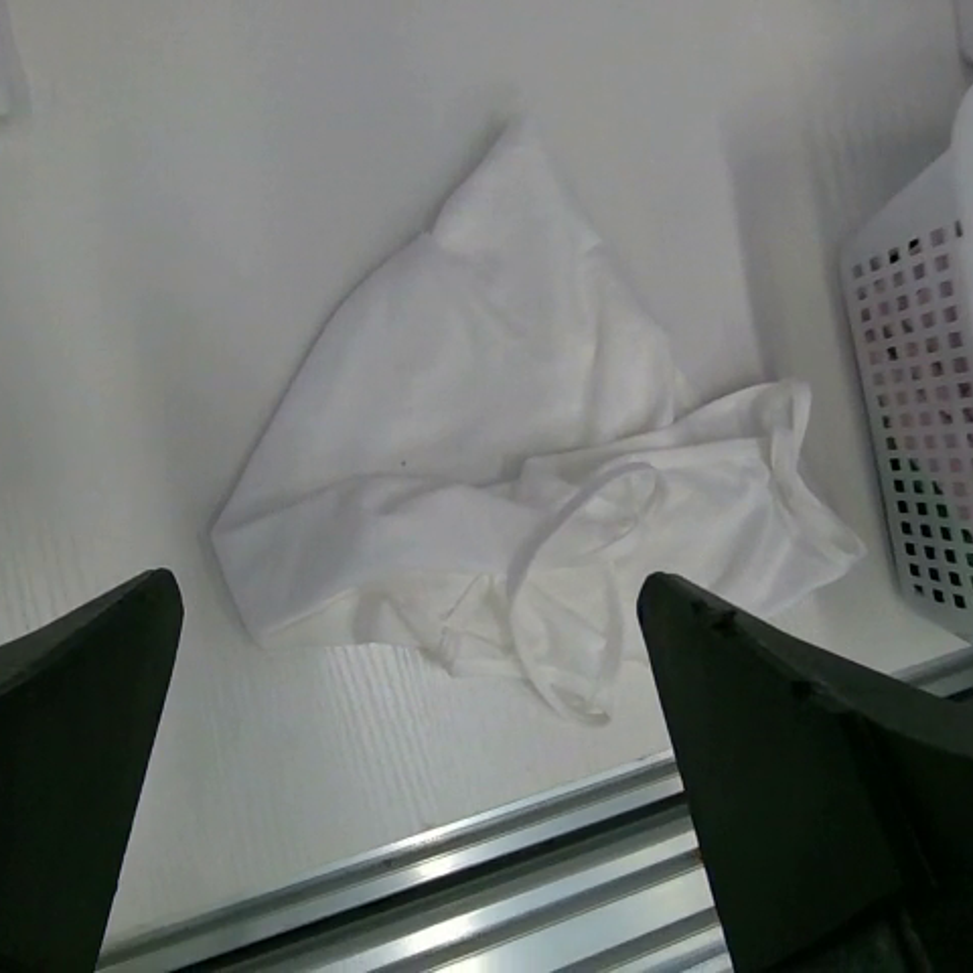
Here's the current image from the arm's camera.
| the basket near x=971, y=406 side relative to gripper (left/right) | right |
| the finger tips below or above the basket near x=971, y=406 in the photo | below |
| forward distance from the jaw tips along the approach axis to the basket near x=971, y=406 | 15.0cm |
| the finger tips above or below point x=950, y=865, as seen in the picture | above |
